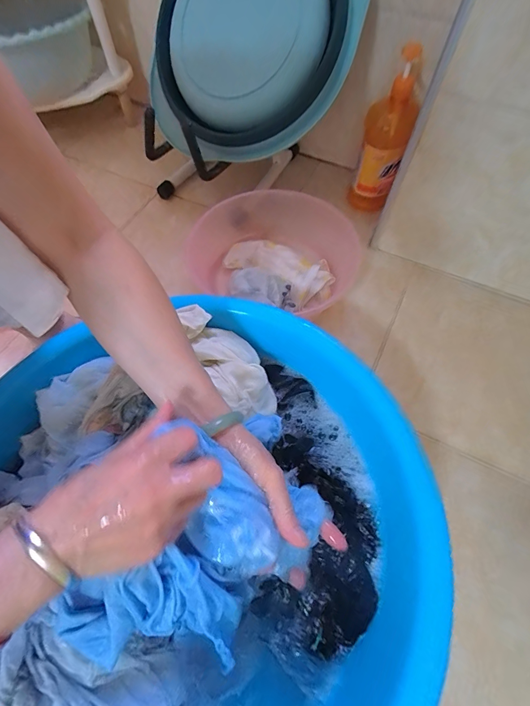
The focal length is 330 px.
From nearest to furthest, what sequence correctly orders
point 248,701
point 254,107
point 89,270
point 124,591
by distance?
1. point 124,591
2. point 89,270
3. point 248,701
4. point 254,107

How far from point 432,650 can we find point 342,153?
0.87 metres

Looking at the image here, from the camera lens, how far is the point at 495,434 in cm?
51.9

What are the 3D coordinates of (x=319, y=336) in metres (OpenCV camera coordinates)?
(0.066, -0.020, 0.406)

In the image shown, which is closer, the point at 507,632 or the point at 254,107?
the point at 507,632

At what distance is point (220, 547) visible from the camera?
11.11 inches

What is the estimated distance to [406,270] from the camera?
683 mm

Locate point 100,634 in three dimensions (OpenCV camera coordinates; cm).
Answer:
(-13.0, 22.2, 26.4)

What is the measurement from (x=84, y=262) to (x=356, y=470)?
36.4 centimetres

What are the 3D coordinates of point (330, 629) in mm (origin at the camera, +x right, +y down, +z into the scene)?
(66, 280, 340)

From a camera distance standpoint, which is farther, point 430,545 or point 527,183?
point 527,183

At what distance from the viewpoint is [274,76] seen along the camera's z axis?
56.2cm

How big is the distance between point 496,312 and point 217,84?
2.143 feet

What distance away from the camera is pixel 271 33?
542 millimetres

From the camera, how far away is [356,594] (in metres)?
0.34

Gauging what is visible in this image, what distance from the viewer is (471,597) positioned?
1.403 ft

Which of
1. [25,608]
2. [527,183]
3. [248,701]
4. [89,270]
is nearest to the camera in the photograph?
[25,608]

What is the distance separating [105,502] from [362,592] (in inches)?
11.08

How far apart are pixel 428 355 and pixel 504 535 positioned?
276 mm

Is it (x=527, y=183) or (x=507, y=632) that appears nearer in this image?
(x=507, y=632)

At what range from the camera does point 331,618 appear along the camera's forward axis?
343 mm

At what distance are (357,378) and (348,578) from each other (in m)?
0.21

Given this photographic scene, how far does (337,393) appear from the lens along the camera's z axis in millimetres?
408
